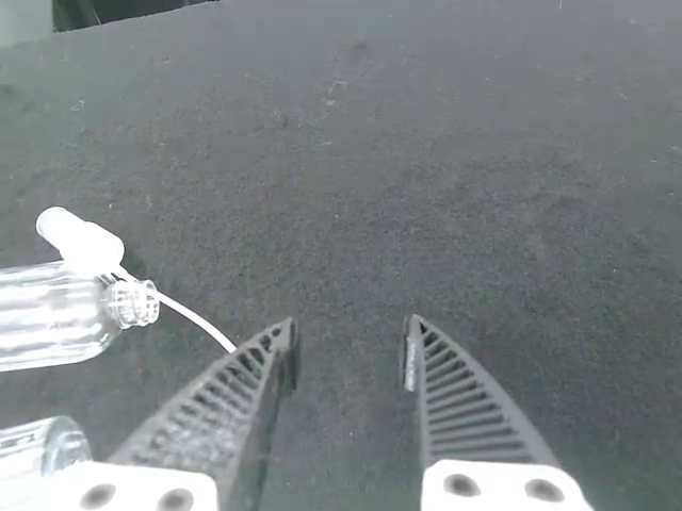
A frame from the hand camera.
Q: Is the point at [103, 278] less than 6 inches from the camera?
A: no
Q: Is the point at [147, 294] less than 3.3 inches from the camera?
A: no
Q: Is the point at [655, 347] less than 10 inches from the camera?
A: yes
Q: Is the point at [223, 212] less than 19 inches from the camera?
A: yes
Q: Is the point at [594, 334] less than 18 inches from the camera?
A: yes
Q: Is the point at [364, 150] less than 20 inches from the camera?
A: yes
